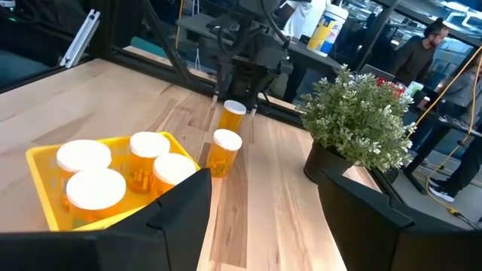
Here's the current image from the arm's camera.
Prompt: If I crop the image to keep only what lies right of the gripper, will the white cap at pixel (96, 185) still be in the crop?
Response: No

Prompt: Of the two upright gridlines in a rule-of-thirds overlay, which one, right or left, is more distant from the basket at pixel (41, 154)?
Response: Right

